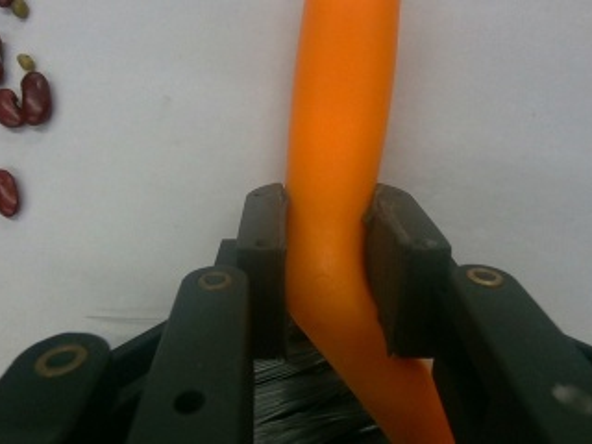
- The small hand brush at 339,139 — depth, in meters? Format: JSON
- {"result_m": 0.085}
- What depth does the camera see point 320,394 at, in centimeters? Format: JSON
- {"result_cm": 9.1}
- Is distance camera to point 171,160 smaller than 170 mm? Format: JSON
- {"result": true}
